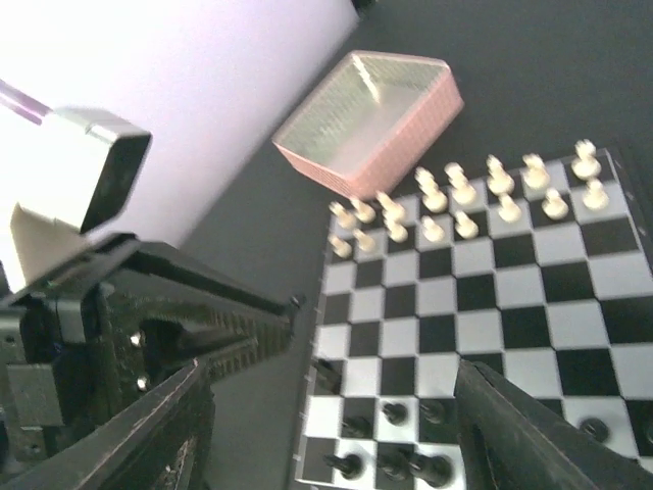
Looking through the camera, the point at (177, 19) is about 23 inches away.
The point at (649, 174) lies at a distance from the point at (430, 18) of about 16 inches.
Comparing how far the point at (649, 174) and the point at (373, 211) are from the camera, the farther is the point at (373, 211).
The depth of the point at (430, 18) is 23 inches.
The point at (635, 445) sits 9 inches from the camera.
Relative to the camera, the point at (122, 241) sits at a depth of 8 inches.
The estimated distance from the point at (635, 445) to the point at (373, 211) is 11 inches.
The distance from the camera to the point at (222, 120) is 26 inches.
